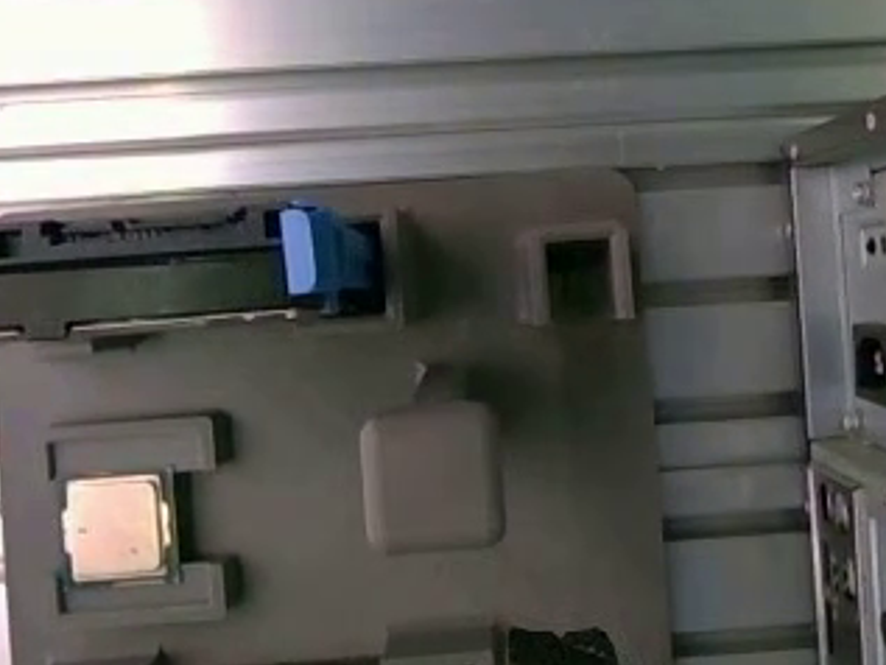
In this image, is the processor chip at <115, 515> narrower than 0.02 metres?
No.
